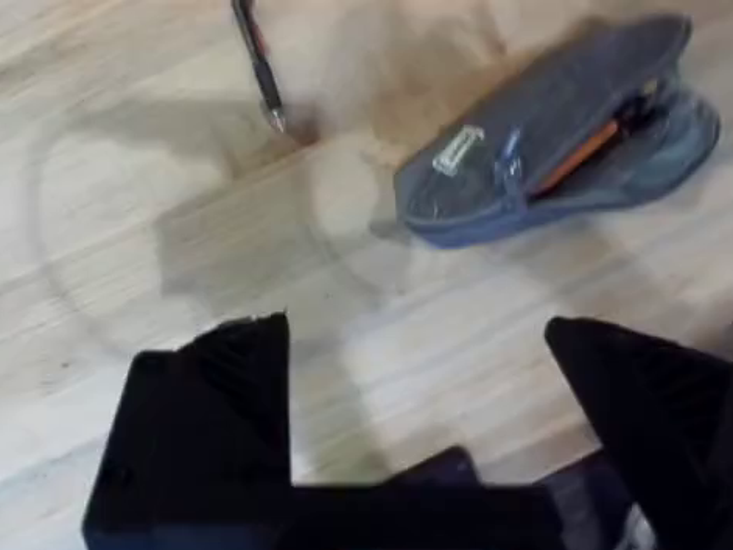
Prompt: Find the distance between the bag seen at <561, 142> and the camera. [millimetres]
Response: I'd estimate 381 millimetres.

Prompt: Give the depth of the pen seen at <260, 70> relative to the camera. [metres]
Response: Depth: 0.411 metres.

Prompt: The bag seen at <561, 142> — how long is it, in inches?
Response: I'd say 9.1 inches.

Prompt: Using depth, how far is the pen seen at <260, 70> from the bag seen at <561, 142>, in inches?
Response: They're about 8.4 inches apart.

